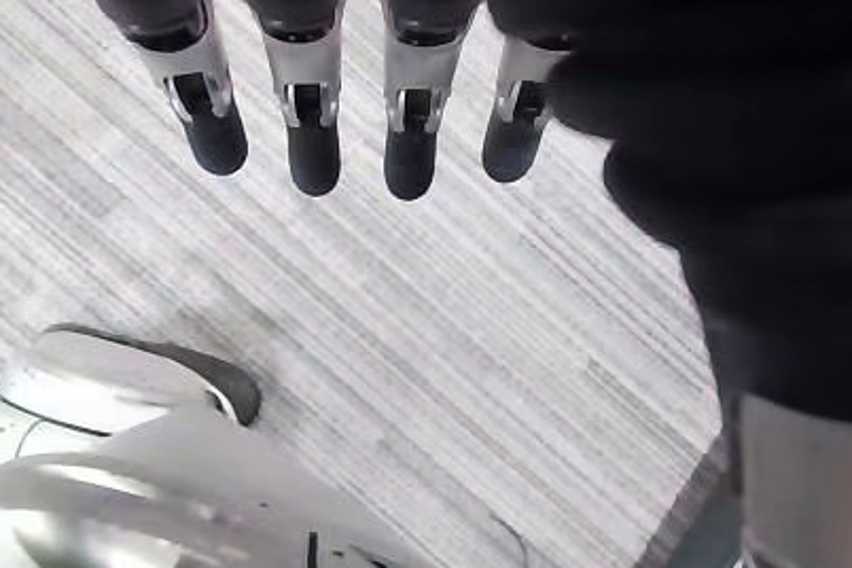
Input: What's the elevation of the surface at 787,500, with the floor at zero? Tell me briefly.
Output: It's 20.4 inches up.
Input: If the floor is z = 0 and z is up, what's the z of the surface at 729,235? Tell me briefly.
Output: Its height is 21.0 inches.
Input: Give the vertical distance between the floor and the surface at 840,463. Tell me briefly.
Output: Its height is 20.7 inches.
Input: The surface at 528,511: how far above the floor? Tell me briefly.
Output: It's 0.0 inches up.
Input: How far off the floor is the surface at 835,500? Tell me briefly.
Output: It's 20.5 inches up.
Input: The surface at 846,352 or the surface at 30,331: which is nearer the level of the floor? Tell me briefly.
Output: It's the surface at 30,331.
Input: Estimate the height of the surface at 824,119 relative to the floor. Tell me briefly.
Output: Its height is 21.5 inches.
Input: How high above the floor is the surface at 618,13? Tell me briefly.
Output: It's 21.3 inches up.
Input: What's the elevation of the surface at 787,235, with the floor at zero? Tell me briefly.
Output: It's 21.2 inches up.
